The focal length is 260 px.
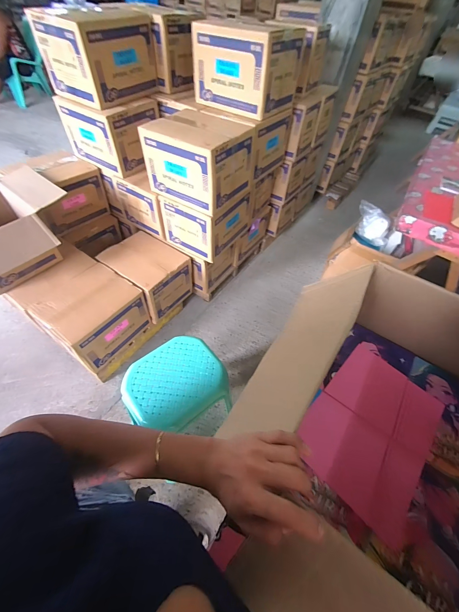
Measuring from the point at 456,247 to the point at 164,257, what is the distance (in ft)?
4.76

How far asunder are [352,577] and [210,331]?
1.54 m

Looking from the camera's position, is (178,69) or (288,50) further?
(178,69)

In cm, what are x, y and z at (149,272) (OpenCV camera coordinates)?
(-45.4, -18.9, 148.8)

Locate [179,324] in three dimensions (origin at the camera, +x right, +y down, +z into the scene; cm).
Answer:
(-34.1, 12.7, 177.7)

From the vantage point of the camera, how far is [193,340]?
0.99 meters

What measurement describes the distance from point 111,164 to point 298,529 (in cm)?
178.4

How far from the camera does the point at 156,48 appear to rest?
1.44 meters

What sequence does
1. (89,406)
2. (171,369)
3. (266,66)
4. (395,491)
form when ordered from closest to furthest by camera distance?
(395,491), (171,369), (266,66), (89,406)

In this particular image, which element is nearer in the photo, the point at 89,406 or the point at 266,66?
the point at 266,66

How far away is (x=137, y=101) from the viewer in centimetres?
147.8

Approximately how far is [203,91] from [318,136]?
101.7cm

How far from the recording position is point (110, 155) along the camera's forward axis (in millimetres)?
1486

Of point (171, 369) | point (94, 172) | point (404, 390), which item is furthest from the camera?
point (94, 172)

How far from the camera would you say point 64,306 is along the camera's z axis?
50.40 inches

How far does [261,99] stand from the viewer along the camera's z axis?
1.26m

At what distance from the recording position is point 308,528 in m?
0.24

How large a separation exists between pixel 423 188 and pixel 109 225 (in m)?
1.89

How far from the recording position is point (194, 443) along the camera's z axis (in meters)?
0.33

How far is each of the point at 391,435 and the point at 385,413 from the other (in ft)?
0.12

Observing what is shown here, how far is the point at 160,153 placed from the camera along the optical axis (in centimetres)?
125.1

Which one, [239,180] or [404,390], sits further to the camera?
[239,180]

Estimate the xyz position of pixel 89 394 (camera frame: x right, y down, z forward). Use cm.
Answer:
(-79.5, 50.2, 149.0)
